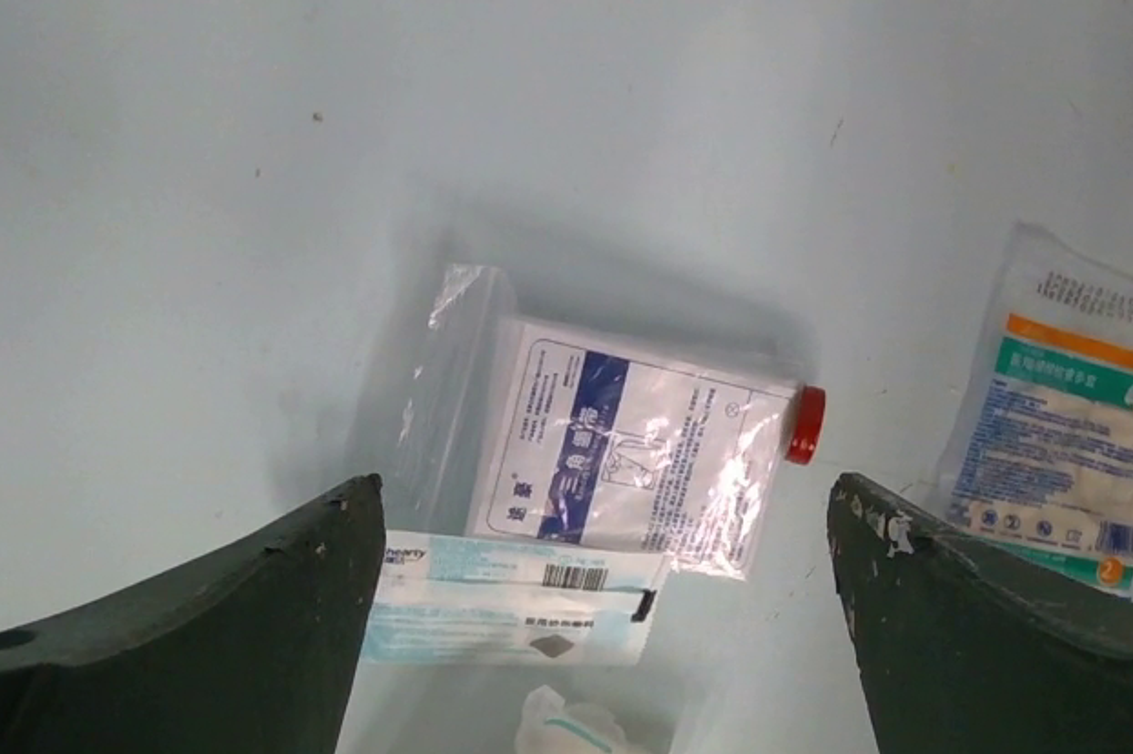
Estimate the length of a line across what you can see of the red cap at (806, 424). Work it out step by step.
Actual size ≈ 2.5 cm
Endpoints: (800, 464), (812, 386)
Apparent size = √((812 − 800)² + (464 − 386)²) = 79 px
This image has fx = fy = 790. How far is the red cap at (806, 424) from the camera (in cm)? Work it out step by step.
Depth = focal length × actual size ÷ apparent size = 790 × 2.5 ÷ 79 = 25.0 cm
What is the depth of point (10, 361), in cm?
22.1
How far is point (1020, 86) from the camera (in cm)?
26.6
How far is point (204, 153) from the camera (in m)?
0.22
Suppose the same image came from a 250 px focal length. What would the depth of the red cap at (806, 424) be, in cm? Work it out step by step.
Depth = focal length × actual size ÷ apparent size = 250 × 2.5 ÷ 79 = 7.9 cm
